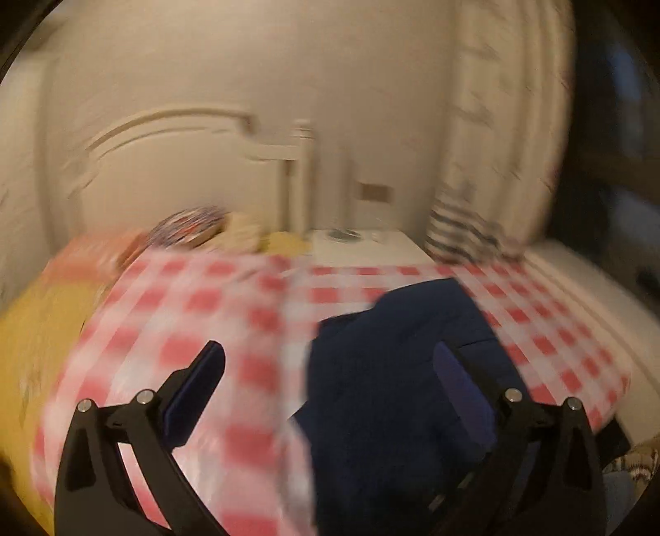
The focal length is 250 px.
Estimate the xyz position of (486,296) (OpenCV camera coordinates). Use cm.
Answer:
(41.0, 6.7, 56.8)

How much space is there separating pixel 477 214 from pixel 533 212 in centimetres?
34.5

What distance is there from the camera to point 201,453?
19.3 centimetres

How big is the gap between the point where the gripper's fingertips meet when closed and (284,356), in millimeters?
270

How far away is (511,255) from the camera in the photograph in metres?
0.72

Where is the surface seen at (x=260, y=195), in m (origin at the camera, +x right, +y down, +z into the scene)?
(-0.328, -0.362, 1.162)

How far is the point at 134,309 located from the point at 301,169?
96.4 cm

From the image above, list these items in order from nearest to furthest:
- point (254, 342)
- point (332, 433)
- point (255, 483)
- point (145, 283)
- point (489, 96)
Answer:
point (255, 483)
point (332, 433)
point (254, 342)
point (145, 283)
point (489, 96)

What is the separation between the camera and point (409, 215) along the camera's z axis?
136.7 centimetres

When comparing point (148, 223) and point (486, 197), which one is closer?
point (486, 197)

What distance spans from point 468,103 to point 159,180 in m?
1.54

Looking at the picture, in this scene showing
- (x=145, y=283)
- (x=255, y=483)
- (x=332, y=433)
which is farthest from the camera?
(x=145, y=283)

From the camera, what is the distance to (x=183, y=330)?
1.084 ft

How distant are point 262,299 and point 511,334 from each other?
0.53 metres

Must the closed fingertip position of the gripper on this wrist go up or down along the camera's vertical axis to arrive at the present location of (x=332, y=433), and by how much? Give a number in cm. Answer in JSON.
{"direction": "down", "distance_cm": 15.4}

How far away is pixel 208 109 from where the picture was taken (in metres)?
0.90

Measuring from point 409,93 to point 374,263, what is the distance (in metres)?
0.91

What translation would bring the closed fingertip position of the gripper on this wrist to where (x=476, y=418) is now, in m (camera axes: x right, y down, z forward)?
(0.050, 0.016, -0.065)

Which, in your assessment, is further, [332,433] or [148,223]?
[148,223]

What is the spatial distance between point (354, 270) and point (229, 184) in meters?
0.83

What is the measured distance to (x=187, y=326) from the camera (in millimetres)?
339

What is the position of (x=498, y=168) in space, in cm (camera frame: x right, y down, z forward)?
(68.0, -40.9, 79.5)

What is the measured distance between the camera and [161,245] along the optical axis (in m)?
0.81

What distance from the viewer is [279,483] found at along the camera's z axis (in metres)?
0.20

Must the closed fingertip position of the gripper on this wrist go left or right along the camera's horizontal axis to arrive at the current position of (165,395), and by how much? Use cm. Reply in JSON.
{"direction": "left", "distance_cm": 5.5}

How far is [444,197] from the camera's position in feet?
3.50

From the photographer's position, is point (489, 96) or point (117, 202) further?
point (117, 202)
